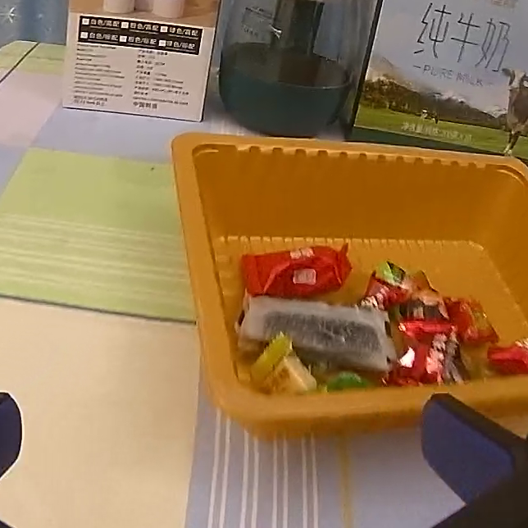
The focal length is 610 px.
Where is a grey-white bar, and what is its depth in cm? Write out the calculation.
Location: (316, 334)
Edges: (240, 323), (393, 344)
Apparent size = √((393 − 240)² + (344 − 323)²) = 154 px
True size ≈ 8.7 cm
Distance = focal length × true size ÷ apparent size = 610 × 8.7 ÷ 154 = 34.5 cm
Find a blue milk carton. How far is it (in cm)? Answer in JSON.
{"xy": [484, 52], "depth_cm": 51.4}
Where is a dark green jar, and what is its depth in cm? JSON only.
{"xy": [296, 43], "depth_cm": 51.0}
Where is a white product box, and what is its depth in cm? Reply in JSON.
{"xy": [144, 11], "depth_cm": 50.1}
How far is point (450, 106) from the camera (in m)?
0.548
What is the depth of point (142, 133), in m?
0.529
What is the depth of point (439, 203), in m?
0.429
